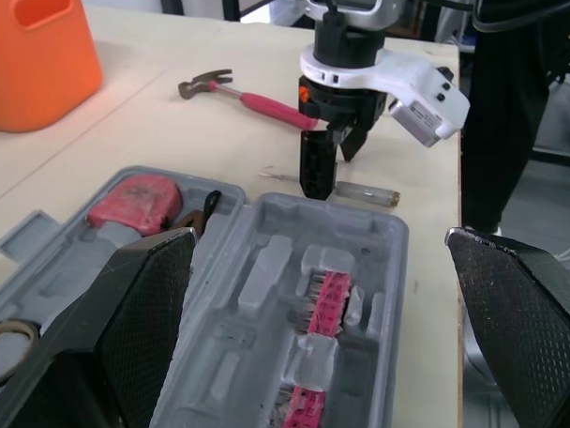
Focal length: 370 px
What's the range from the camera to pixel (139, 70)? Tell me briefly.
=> Estimated at 52 centimeters.
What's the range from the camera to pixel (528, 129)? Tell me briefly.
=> Estimated at 89 centimeters.
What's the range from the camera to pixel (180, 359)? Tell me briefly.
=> Estimated at 20 centimeters.
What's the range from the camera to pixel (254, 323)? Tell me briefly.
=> Estimated at 23 centimeters.
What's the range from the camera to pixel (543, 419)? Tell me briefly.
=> Estimated at 6 centimeters.
